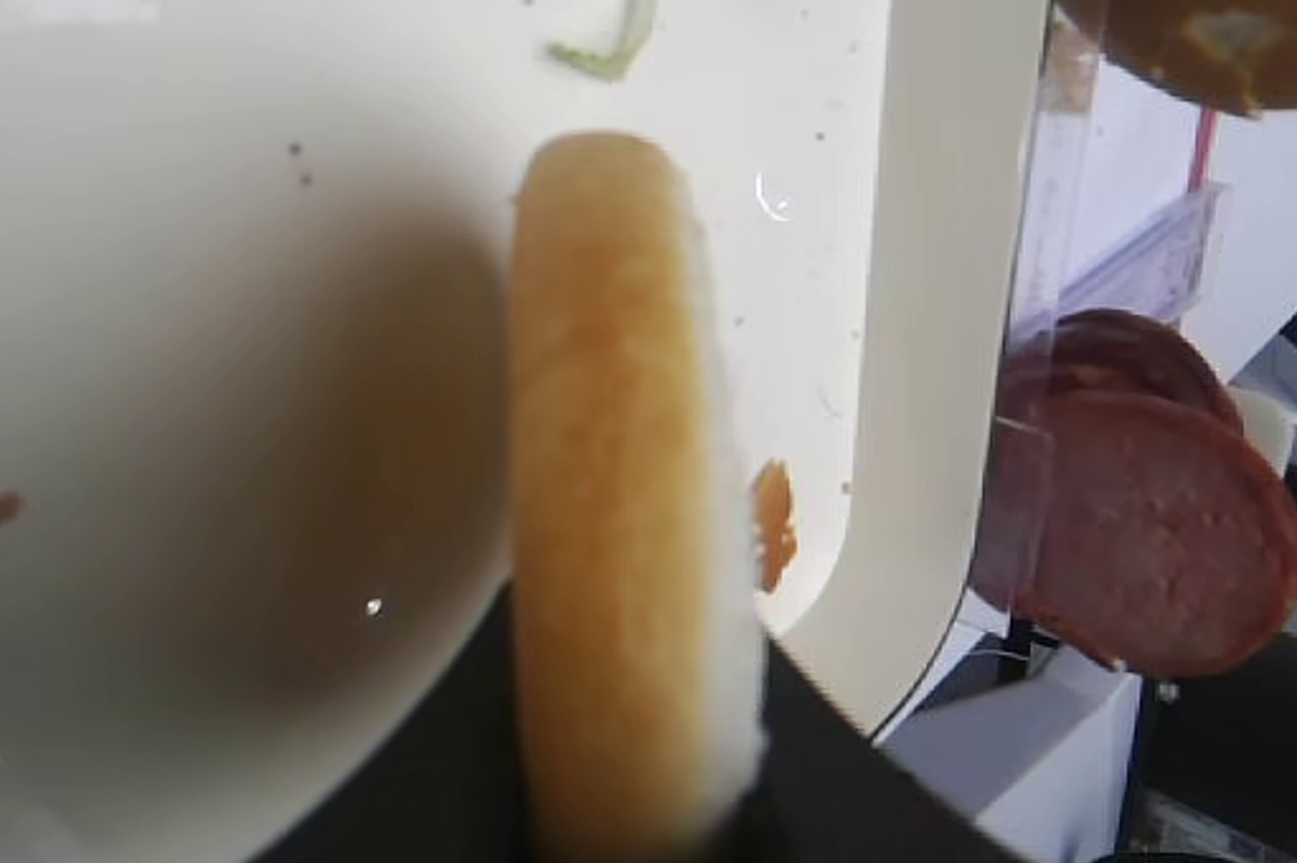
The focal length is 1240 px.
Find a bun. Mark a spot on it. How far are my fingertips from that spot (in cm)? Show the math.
Where the fingertips would meet: pixel (625, 664), depth ≈ 12.1 cm
Bun: pixel (638, 628), depth ≈ 7.4 cm
Ahead = object depth − fingertip depth = 7.4 − 12.1 = -4.7 cm
Right of the fingertips ≈ 0.0 cm
Down from the fingertips ≈ -1.3 cm
Total distance = √(ahead² + right² + down²) = √((-4.7)² + 0.0² + (-1.3)²) = 4.9 cm
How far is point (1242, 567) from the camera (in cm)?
23.2
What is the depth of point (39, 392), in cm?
11.6
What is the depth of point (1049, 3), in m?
0.198
